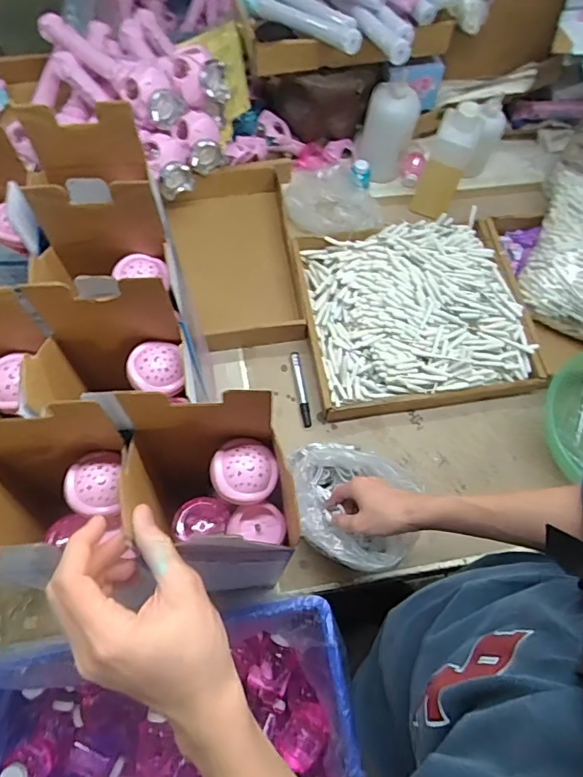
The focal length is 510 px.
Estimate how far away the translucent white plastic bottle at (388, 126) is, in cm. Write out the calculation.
Edges: (403, 81), (371, 182)
Actual span across the view: about 21.2 cm
Span in the image = sqrt((403 - 371)^2 + (182 - 81)^2) = 106 px
Depth = focal length * actual span / span in the image = 510 * 21.2 / 106 = 102.0 cm
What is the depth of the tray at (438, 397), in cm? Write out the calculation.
Edges: (309, 344), (526, 310)
Actual span across the view: about 38.8 cm
Span in the image = sqrt((526 - 309)^2 + (344 - 310)^2) = 220 px
Depth = focal length * actual span / span in the image = 510 * 38.8 / 220 = 89.9 cm
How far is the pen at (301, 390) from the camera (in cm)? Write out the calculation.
Edges: (293, 351), (308, 428)
Actual span across the view: about 13.3 cm
Span in the image = sqrt((308 - 293)^2 + (428 - 351)^2) = 78 px
Depth = focal length * actual span / span in the image = 510 * 13.3 / 78 = 87.0 cm
